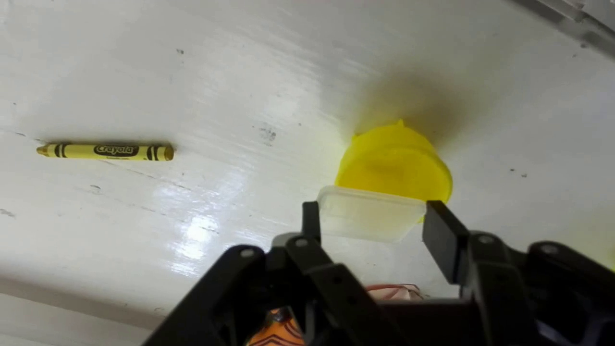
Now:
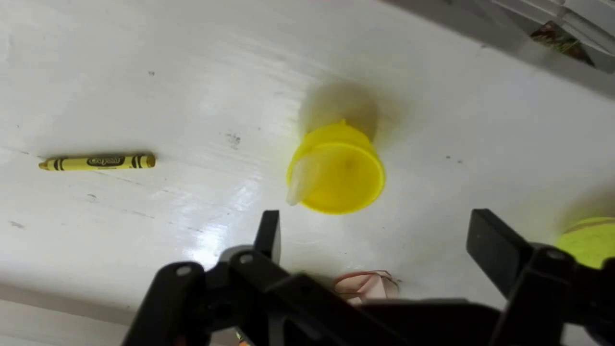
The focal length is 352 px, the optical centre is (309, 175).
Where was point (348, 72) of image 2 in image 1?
[416, 65]
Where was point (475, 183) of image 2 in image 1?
[535, 200]
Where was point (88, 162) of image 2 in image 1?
[95, 150]
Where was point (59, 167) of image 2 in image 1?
[61, 153]
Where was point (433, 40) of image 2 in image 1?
[528, 33]
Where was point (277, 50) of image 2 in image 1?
[336, 33]
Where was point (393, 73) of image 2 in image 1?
[470, 69]
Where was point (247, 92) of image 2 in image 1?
[292, 81]
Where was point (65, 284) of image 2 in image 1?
[58, 277]
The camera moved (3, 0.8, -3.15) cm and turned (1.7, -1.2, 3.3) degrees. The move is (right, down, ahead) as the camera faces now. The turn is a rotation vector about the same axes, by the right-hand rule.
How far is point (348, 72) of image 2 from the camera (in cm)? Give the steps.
Match in image 1: (416, 65)
Lens distortion: small
With the camera's turn undone = (416, 65) rotated by (-1.7, 1.2, -3.3) degrees = (417, 70)
Parallax in x = 417 - 348 = 69 px
Pixels from centre = 417 - 309 = 108 px
Depth = (focal length × move right - pixels from centre × move ahead) / parallax = (352 × 3 - 108 × (-3.15)) / 69 = (1056 - (-340.2)) / 69 = 1396.2 / 69 = 20.2 cm
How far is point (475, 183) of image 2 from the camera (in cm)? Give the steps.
Match in image 1: (535, 200)
Lens distortion: small
With the camera's turn undone = (535, 200) rotated by (-1.7, 1.2, -3.3) degrees = (547, 197)
Parallax in x = 547 - 475 = 72 px
Pixels from centre = 547 - 309 = 238 px
Depth = (focal length × move right - pixels from centre × move ahead) / parallax = (352 × 3 - 238 × (-3.15)) / 72 = (1056 - (-749.7)) / 72 = 1805.7 / 72 = 25.1 cm
